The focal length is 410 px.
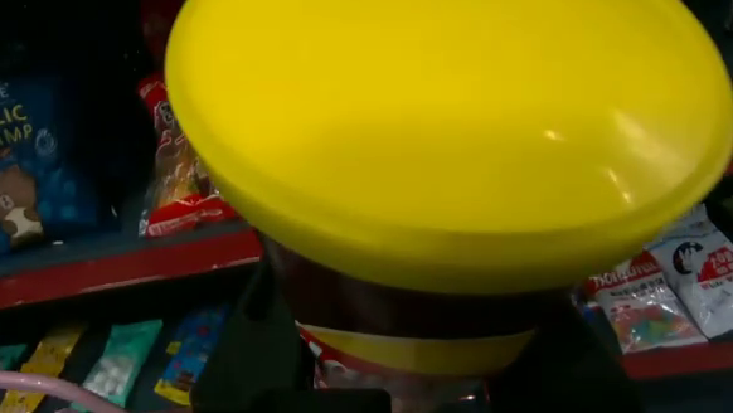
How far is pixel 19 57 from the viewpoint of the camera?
619mm

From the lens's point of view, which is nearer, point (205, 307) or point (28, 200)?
point (28, 200)

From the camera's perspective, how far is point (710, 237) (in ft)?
2.411

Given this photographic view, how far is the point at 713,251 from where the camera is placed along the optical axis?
0.719 metres

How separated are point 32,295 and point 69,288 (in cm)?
6.5

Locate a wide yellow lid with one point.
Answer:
(448,118)

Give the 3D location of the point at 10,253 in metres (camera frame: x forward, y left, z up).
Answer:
(0.580, 0.517, -0.068)

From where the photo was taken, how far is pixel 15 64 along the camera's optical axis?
61.5 cm

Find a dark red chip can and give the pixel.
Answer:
(411,320)

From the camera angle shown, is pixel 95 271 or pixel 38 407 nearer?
pixel 95 271

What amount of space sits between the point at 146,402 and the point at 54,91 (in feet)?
2.057

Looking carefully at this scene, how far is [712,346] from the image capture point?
25.45 inches

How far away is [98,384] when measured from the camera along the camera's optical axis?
0.840m

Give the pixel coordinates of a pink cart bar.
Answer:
(33,387)

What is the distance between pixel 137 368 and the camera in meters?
0.872

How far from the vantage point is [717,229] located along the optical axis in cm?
74.5

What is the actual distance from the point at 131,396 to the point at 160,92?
0.652m

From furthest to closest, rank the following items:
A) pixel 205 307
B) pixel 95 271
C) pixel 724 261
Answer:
pixel 205 307
pixel 724 261
pixel 95 271

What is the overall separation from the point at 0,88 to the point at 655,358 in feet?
3.477

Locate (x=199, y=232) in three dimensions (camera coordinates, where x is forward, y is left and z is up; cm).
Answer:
(50.6, 20.8, -3.3)
